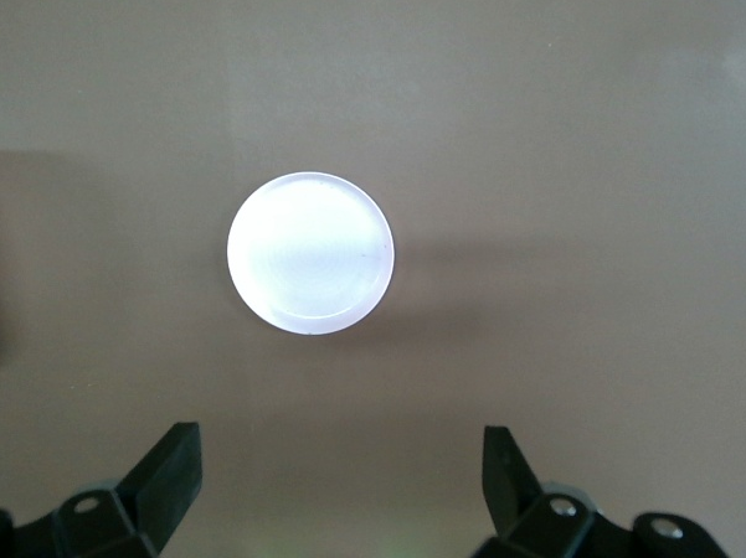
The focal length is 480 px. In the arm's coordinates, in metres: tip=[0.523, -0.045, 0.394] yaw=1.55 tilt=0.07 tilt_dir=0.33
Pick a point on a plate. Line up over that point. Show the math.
Plate: pixel (310, 253)
Where the gripper would land: (358, 253)
Gap right in the image ≈ -0.054 m
Gap up in the image ≈ 0.000 m
Image right, in the arm's axes = (cos(yaw), sin(yaw)) = (cos(1.55), sin(1.55)) = (0.021, 1.000)
Image up, in the arm's axes = (-sin(yaw), cos(yaw)) = (-1.000, 0.021)
Move = gap right * image right + gap up * image up = -0.054 * (0.021, 1.000) + 0.000 * (-1.000, 0.021) = (-0.001, -0.054) m
Target = tip + move = (0.523, -0.045) + (-0.001, -0.054) = (0.522, -0.099) m
Distance to move = sqrt((-0.001)^2 + (-0.054)^2) = 0.054 m
Lined up to begin with (within 0.02 m)? 0.054 >= 0.02, so no
